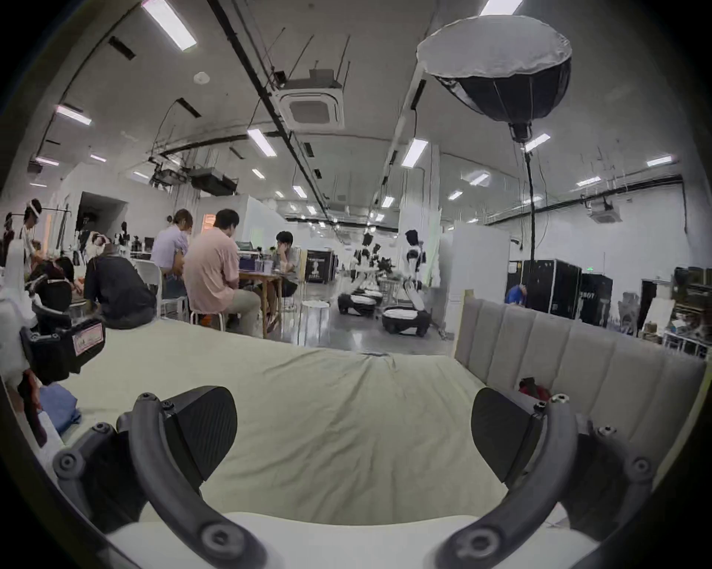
Q: I'm checking: the spot at x=299, y=234 further than 3.3 m from the camera?
1: No
2: Yes
A: 2: Yes
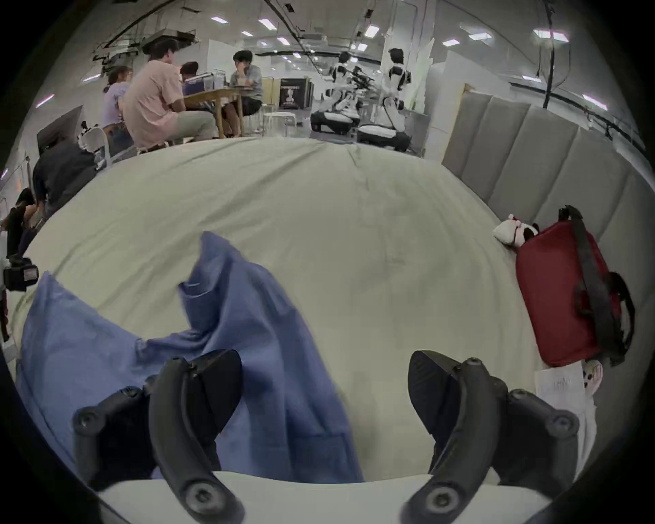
Q: I'm checking: the spot at x=160, y=325 further than 0.32 m from the camera?
1: No
2: Yes
A: 1: No
